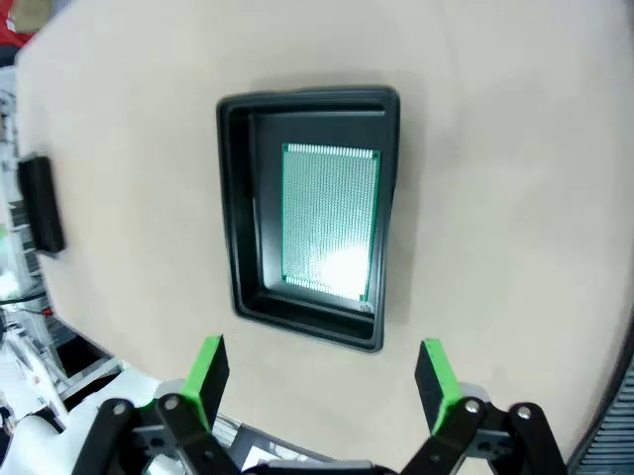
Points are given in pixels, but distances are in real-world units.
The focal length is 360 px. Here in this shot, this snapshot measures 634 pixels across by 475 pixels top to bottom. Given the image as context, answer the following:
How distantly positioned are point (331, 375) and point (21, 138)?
732 millimetres

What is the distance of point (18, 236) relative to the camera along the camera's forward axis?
1189 millimetres

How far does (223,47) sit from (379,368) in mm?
317

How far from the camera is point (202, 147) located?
1.021 ft

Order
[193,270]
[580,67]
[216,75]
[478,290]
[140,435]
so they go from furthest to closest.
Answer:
1. [193,270]
2. [216,75]
3. [478,290]
4. [580,67]
5. [140,435]

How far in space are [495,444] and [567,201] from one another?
183 millimetres

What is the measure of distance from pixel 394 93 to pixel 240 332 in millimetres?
281

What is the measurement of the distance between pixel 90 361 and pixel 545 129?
2984mm

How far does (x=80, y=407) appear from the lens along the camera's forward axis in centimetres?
61.1

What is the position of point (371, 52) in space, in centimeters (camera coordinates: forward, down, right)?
(22.1, -13.6, 3.9)

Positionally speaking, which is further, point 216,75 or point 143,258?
point 143,258

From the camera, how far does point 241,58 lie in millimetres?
265

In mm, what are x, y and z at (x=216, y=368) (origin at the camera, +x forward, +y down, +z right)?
(120, 44, -36)

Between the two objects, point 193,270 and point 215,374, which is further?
point 193,270

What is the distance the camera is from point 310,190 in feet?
0.90

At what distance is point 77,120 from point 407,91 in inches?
17.35

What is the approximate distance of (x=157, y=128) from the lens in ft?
1.08

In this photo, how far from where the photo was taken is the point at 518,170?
0.20 meters

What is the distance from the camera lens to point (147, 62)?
0.31 metres

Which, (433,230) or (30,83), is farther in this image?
(30,83)

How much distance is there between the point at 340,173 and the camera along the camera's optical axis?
0.26 m

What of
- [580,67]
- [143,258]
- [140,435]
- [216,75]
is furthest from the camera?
[143,258]

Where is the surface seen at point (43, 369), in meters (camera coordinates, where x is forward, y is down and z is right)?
(1.309, 0.613, -1.364)
